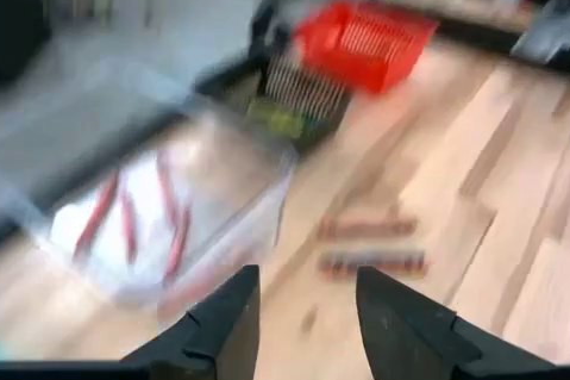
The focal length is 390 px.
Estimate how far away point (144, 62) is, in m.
2.17
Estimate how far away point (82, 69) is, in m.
2.15
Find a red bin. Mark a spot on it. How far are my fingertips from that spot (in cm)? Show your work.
Where the fingertips would meet: at (310, 283), depth ≈ 11.0 cm
Red bin: at (362, 39), depth ≈ 55.8 cm
Ahead = object depth - fingertip depth = 55.8 - 11.0 = 44.8 cm
Right of the fingertips ≈ 11.7 cm
Down from the fingertips ≈ -27.4 cm
Distance = sqrt(ahead^2 + right^2 + down^2) = sqrt(44.8^2 + 11.7^2 + (-27.4)^2) = 53.8 cm
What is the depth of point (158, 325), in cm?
31.3
